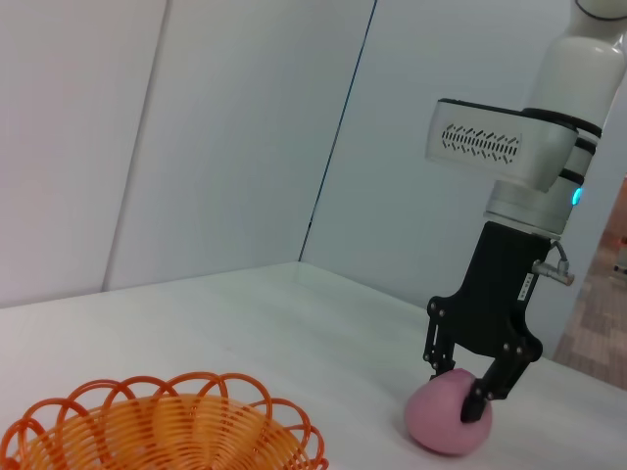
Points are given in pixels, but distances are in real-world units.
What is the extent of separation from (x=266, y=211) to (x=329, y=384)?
327 millimetres

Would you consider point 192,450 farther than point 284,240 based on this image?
No

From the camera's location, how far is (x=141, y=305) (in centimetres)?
56.2

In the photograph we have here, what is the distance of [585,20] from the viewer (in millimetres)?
409

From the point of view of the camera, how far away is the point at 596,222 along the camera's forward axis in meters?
0.774

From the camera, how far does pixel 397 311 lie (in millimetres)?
781

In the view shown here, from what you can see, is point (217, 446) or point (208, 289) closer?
point (217, 446)

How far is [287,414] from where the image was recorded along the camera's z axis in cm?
43.4

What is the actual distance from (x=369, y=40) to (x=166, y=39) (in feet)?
1.283

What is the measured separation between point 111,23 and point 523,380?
53.9 centimetres

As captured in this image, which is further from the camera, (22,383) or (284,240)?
(284,240)

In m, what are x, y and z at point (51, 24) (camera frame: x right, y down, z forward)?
(-0.186, -0.156, 0.439)

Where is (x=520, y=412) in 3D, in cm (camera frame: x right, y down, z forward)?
(20.0, 16.3, 56.3)

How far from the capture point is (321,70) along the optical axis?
78.5 cm

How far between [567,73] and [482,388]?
8.68 inches

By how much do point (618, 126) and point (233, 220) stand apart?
0.495 metres

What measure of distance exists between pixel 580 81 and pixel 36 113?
386 mm

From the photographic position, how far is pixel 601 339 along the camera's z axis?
12.629 ft

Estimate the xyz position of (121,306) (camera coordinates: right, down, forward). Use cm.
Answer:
(-16.8, 6.3, 54.6)

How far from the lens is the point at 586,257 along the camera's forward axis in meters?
0.781

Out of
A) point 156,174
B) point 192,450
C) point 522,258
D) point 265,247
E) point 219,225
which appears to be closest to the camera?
point 192,450

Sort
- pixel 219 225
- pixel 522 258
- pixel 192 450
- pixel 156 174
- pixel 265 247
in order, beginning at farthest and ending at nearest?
pixel 265 247 > pixel 219 225 > pixel 156 174 > pixel 522 258 > pixel 192 450

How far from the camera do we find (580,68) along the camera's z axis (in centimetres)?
39.4
